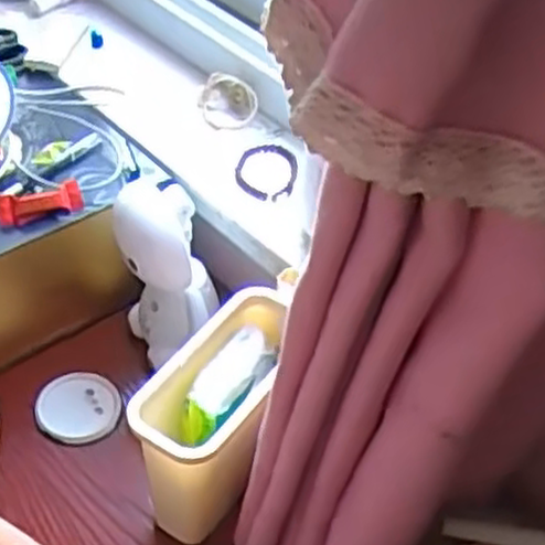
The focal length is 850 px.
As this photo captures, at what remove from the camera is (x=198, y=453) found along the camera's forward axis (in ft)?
1.712

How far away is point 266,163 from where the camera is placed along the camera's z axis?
0.756 meters

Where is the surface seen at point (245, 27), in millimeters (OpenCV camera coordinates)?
(-28, -234, 851)

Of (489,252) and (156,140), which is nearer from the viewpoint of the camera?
(489,252)

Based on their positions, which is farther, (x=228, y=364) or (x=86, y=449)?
(x=86, y=449)

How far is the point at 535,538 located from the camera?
0.527 metres

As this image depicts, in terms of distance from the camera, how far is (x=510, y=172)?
0.988 ft

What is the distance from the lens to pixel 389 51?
27.4 cm

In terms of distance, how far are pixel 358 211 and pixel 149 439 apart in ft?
0.760

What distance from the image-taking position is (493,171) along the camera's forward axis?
302 millimetres

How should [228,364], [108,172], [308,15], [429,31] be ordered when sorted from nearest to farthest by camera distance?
[429,31] < [308,15] < [228,364] < [108,172]

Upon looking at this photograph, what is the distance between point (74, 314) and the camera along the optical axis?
78.0 centimetres

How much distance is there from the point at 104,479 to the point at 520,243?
418mm

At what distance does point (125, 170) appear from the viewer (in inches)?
28.82

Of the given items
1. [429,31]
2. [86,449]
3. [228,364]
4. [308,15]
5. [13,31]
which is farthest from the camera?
[13,31]

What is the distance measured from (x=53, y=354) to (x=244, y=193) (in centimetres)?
22.3

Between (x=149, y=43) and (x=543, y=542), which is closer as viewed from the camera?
(x=543, y=542)

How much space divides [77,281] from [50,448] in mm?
156

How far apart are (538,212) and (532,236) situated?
24 millimetres

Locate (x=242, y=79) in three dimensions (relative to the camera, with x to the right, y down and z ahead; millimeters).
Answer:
(-30, -174, 800)

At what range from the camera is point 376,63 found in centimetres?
27.9

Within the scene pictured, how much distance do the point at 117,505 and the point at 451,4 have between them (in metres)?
0.479

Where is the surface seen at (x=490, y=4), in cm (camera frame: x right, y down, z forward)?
(6.2, -7.7, 26.4)
